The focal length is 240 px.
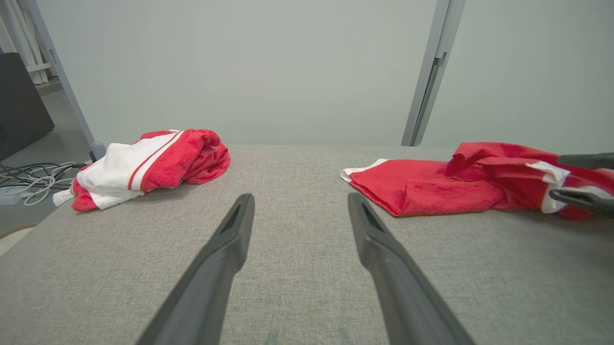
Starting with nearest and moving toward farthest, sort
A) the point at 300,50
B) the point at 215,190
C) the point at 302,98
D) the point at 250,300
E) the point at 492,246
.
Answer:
the point at 250,300
the point at 492,246
the point at 215,190
the point at 300,50
the point at 302,98

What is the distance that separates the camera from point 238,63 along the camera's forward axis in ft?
1.982

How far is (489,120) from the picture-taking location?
2.248ft

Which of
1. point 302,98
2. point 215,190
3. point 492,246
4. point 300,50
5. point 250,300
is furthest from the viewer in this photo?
point 302,98

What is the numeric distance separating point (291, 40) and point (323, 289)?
591 mm

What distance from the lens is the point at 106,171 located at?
0.268m

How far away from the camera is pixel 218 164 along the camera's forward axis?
0.342 meters

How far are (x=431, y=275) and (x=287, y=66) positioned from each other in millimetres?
586

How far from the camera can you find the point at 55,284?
7.30 inches

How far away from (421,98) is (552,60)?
0.352 metres

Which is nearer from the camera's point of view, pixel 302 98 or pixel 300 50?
pixel 300 50

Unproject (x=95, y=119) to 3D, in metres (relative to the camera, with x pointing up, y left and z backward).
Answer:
(0.195, 0.647, -0.686)

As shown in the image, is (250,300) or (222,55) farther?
(222,55)

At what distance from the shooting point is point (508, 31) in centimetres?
55.8

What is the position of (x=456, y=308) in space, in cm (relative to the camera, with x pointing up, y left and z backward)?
(-9.4, -11.1, -17.0)

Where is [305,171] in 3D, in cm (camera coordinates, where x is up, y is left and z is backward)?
(1.6, 0.3, -33.2)

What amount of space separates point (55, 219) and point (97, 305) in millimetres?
172

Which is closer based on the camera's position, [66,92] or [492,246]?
[492,246]

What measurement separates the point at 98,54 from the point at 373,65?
2.382 feet

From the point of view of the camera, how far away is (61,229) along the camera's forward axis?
0.244 metres

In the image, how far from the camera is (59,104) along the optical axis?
1814 millimetres

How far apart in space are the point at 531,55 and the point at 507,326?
0.755 meters

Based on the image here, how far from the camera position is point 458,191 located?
0.256 meters
